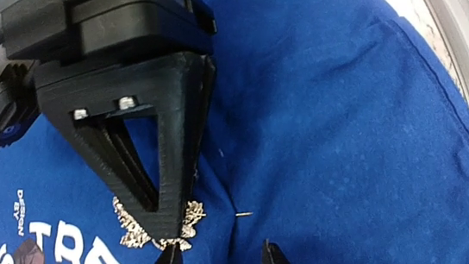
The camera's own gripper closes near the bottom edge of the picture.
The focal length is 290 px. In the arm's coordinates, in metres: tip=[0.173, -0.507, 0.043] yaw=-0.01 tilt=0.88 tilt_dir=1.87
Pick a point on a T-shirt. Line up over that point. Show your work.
T-shirt: at (343, 136)
Going straight down, the gripper lands at: (244, 249)
Error right in the image ≈ 0.047 m
Error up in the image ≈ 0.045 m
Image right, in the arm's axes = (cos(yaw), sin(yaw)) = (cos(-0.01), sin(-0.01)) = (1.000, -0.010)
Image up, in the arm's axes = (-sin(yaw), cos(yaw)) = (0.010, 1.000)
Move = error right * image right + error up * image up = 0.047 * (1.000, -0.010) + 0.045 * (0.010, 1.000) = (0.047, 0.045) m
Target = tip + move = (0.173, -0.507) + (0.047, 0.045) = (0.220, -0.462) m
Distance to move = sqrt(0.047^2 + 0.045^2) = 0.065 m
Already lined up (within 0.02 m)? 0.065 >= 0.02, so no
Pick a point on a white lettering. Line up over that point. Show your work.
White lettering: at (72, 254)
Going straight down, the gripper lands at: (244, 249)
Error right in the image ≈ -0.108 m
Error up in the image ≈ -0.014 m
Image right, in the arm's axes = (cos(yaw), sin(yaw)) = (cos(-0.01), sin(-0.01)) = (1.000, -0.010)
Image up, in the arm's axes = (-sin(yaw), cos(yaw)) = (0.010, 1.000)
Move = error right * image right + error up * image up = -0.108 * (1.000, -0.010) + (-0.014) * (0.010, 1.000) = (-0.108, -0.013) m
Target = tip + move = (0.173, -0.507) + (-0.108, -0.013) = (0.065, -0.520) m
Distance to move = sqrt((-0.108)^2 + (-0.013)^2) = 0.109 m
Already lined up (within 0.02 m)? 0.109 >= 0.02, so no
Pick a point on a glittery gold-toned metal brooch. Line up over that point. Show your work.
Glittery gold-toned metal brooch: at (136, 237)
Going straight down, the gripper lands at: (244, 249)
Error right in the image ≈ -0.061 m
Error up in the image ≈ 0.002 m
Image right, in the arm's axes = (cos(yaw), sin(yaw)) = (cos(-0.01), sin(-0.01)) = (1.000, -0.010)
Image up, in the arm's axes = (-sin(yaw), cos(yaw)) = (0.010, 1.000)
Move = error right * image right + error up * image up = -0.061 * (1.000, -0.010) + 0.002 * (0.010, 1.000) = (-0.061, 0.003) m
Target = tip + move = (0.173, -0.507) + (-0.061, 0.003) = (0.112, -0.504) m
Distance to move = sqrt((-0.061)^2 + 0.003^2) = 0.061 m
Already lined up (within 0.02 m)? 0.061 >= 0.02, so no
